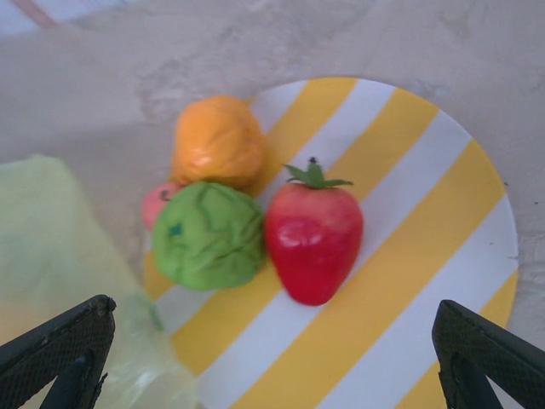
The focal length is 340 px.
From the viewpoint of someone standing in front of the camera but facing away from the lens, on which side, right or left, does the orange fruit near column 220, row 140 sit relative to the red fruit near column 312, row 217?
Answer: left
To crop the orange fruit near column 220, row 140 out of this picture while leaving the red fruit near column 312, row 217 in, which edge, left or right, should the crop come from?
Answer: left
